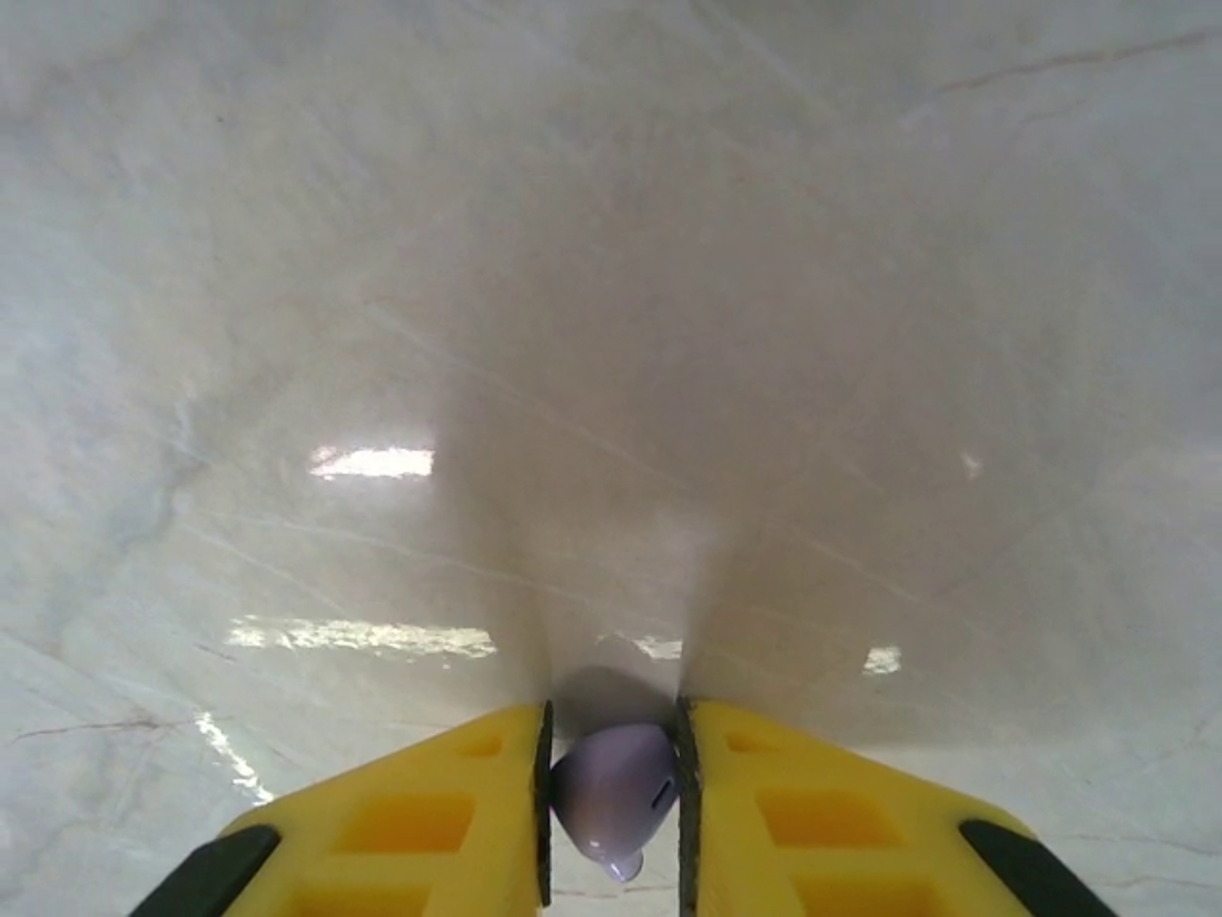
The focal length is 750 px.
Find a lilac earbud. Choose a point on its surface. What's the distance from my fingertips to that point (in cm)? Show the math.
Where the fingertips would meet: at (614, 744), depth ≈ 9.3 cm
Lilac earbud: at (613, 784), depth ≈ 8.8 cm
Ahead = object depth − fingertip depth = 8.8 − 9.3 = -0.5 cm
Right of the fingertips ≈ 0.0 cm
Down from the fingertips ≈ 0.3 cm
Distance = √(ahead² + right² + down²) = √((-0.5)² + 0.0² + 0.3²) = 0.6 cm
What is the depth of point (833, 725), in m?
0.089
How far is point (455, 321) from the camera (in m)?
0.066
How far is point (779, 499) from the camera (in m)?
0.072
